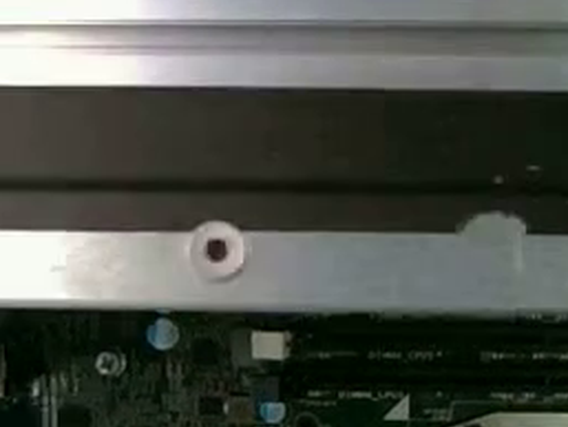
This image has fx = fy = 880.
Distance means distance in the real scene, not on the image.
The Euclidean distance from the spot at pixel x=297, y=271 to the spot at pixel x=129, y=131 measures 0.018 m.
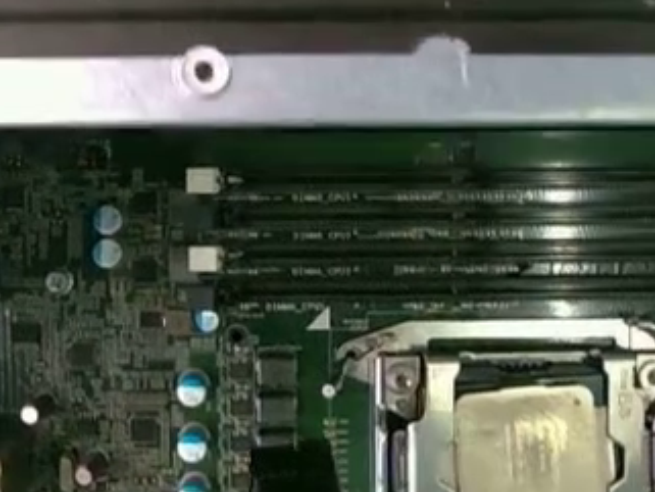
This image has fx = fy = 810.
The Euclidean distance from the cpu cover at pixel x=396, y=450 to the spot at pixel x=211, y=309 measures 0.064 m.
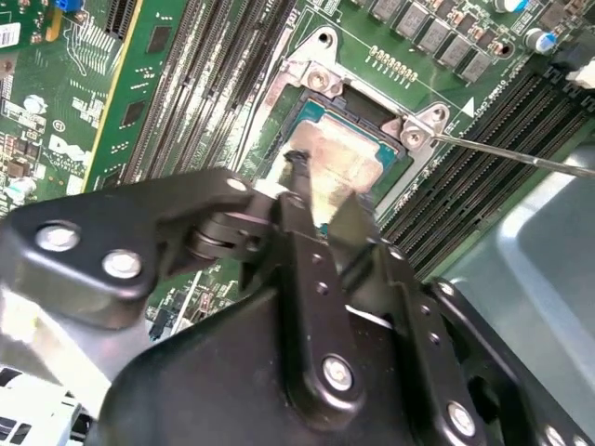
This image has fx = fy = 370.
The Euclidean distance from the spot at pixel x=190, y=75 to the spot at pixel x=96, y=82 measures 0.041 m.
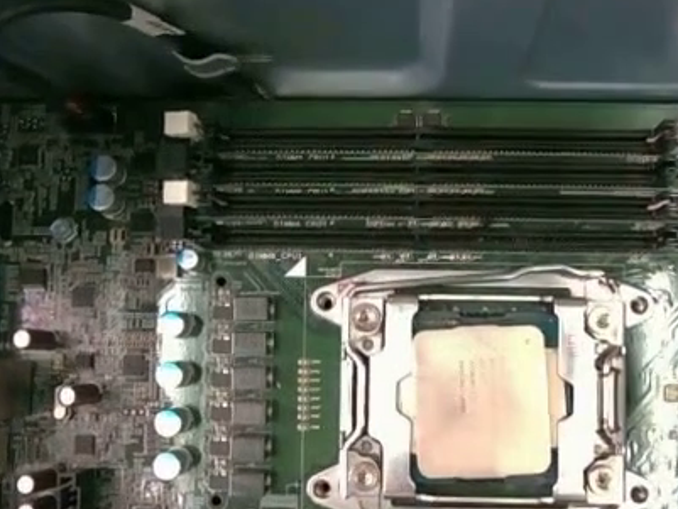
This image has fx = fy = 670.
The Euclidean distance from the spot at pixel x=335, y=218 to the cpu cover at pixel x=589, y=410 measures 0.094 m.
